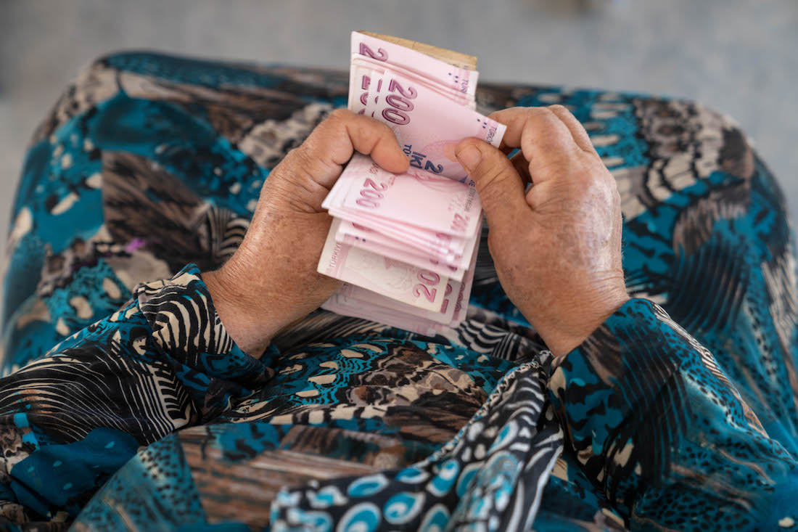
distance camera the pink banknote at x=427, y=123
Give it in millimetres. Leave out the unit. 414
